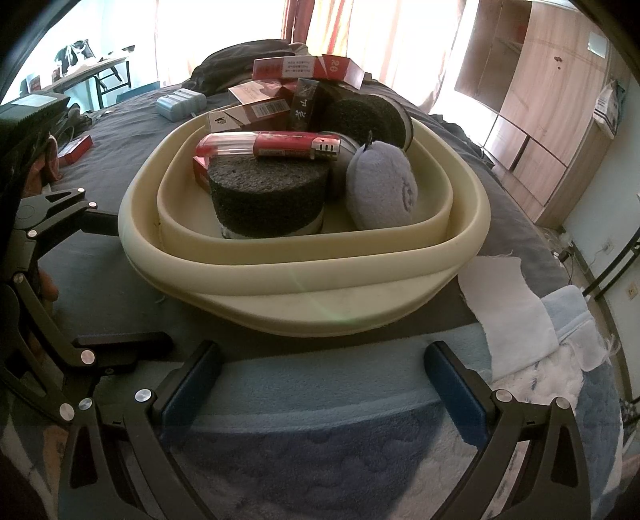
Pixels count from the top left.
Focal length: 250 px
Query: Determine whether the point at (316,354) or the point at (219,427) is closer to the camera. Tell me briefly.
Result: The point at (219,427), by the look of it.
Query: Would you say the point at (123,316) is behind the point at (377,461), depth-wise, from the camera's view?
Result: Yes
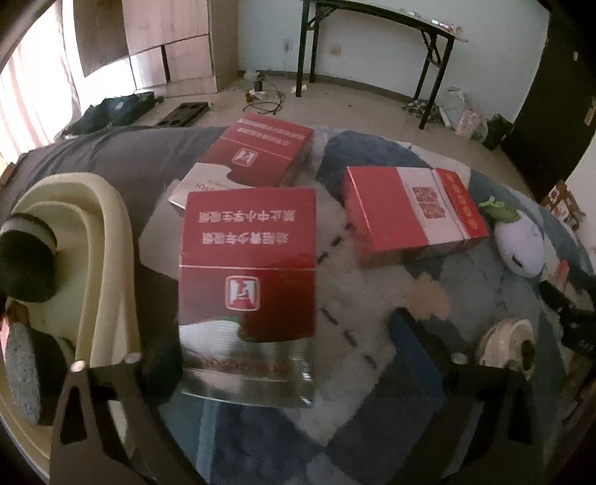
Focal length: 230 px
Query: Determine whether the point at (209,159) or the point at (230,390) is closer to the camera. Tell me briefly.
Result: The point at (230,390), by the look of it.
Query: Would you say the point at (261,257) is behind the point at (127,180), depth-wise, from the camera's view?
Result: No
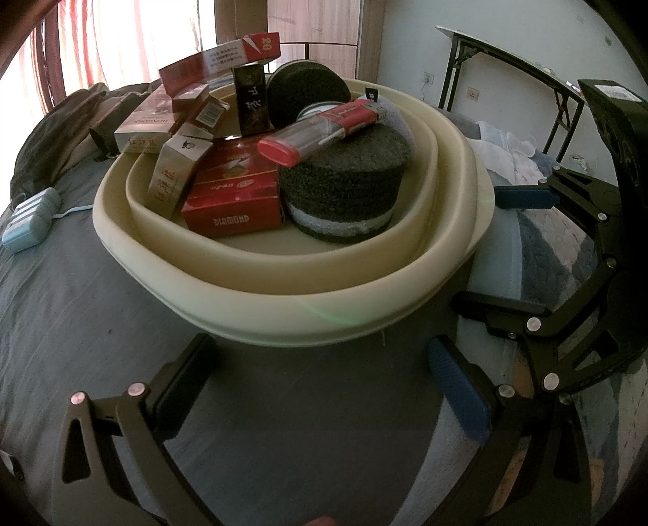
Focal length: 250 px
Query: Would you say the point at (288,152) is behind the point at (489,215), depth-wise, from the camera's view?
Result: No
